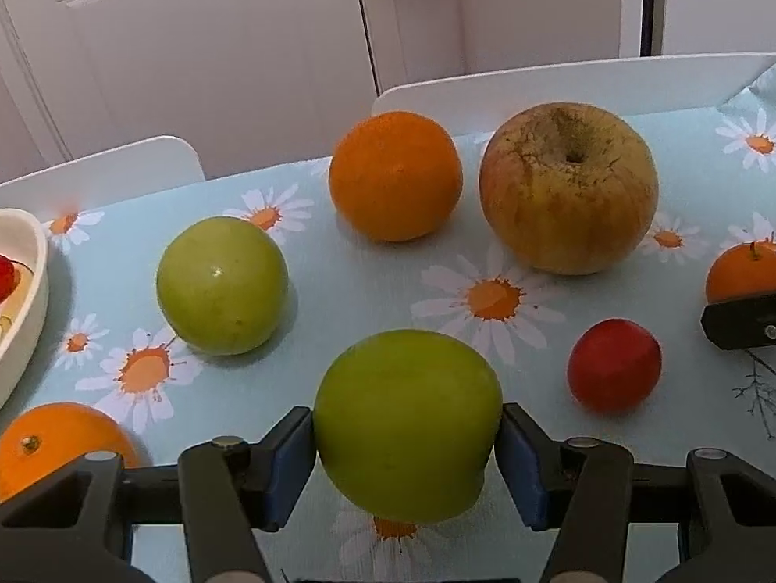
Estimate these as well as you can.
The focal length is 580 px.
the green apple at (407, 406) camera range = 5 inches
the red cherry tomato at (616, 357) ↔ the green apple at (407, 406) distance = 3 inches
